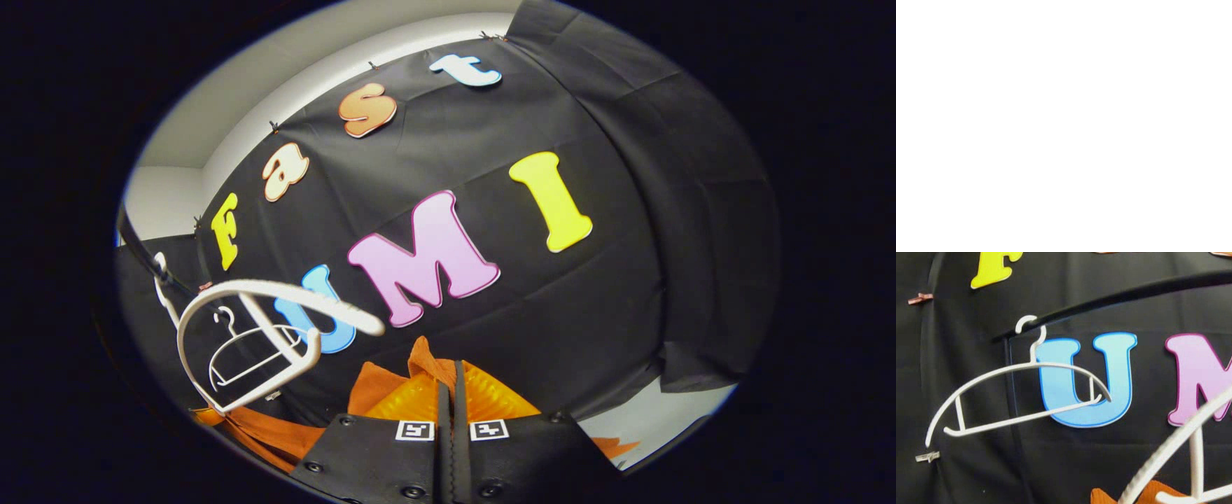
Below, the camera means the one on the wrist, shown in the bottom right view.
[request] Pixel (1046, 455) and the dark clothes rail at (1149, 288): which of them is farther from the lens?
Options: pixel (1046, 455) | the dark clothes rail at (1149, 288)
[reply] pixel (1046, 455)
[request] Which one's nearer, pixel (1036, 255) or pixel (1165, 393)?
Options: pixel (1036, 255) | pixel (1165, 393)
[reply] pixel (1165, 393)
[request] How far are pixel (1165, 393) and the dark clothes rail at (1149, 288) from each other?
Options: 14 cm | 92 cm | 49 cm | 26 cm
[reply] 49 cm
